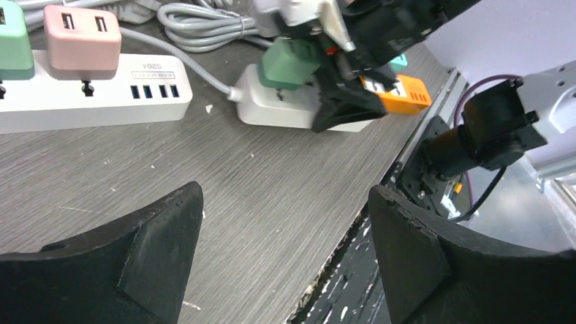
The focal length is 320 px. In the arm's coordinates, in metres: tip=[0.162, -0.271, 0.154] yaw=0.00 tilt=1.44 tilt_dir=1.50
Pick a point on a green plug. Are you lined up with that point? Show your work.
Green plug: at (6, 60)
Spot straight below the gripper: (198, 254)
Error right in the picture ≈ -0.150 m
Error up in the picture ≈ 0.086 m
Picture right, in the arm's axes = (cos(yaw), sin(yaw)) = (cos(0.00), sin(0.00)) = (1.000, 0.000)
Picture up, in the arm's axes = (-sin(yaw), cos(yaw)) = (0.000, 1.000)
Move = error right * picture right + error up * picture up = -0.150 * (1.000, 0.000) + 0.086 * (0.000, 1.000) = (-0.150, 0.086) m
Target = tip + move = (0.162, -0.271) + (-0.150, 0.086) = (0.012, -0.185) m
Length of the move = sqrt((-0.150)^2 + 0.086^2) = 0.173 m
Lined up (within 0.02 m)? 0.173 >= 0.02, so no
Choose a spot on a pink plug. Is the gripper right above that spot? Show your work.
Pink plug: at (82, 31)
Spot straight below the gripper: (198, 254)
Error right in the picture ≈ -0.116 m
Error up in the picture ≈ 0.106 m
Picture right, in the arm's axes = (cos(yaw), sin(yaw)) = (cos(0.00), sin(0.00)) = (1.000, 0.000)
Picture up, in the arm's axes = (-sin(yaw), cos(yaw)) = (0.000, 1.000)
Move = error right * picture right + error up * picture up = -0.116 * (1.000, 0.000) + 0.106 * (0.000, 1.000) = (-0.116, 0.106) m
Target = tip + move = (0.162, -0.271) + (-0.116, 0.106) = (0.046, -0.165) m
Length of the move = sqrt((-0.116)^2 + 0.106^2) = 0.157 m
Lined up (within 0.02 m)? 0.157 >= 0.02, so no
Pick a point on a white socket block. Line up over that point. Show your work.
White socket block: at (270, 107)
Spot straight below the gripper: (198, 254)
Error right in the picture ≈ 0.030 m
Error up in the picture ≈ 0.123 m
Picture right, in the arm's axes = (cos(yaw), sin(yaw)) = (cos(0.00), sin(0.00)) = (1.000, 0.000)
Picture up, in the arm's axes = (-sin(yaw), cos(yaw)) = (0.000, 1.000)
Move = error right * picture right + error up * picture up = 0.030 * (1.000, 0.000) + 0.123 * (0.000, 1.000) = (0.030, 0.123) m
Target = tip + move = (0.162, -0.271) + (0.030, 0.123) = (0.192, -0.148) m
Length of the move = sqrt(0.030^2 + 0.123^2) = 0.127 m
Lined up before moving (within 0.02 m)? 0.127 >= 0.02, so no
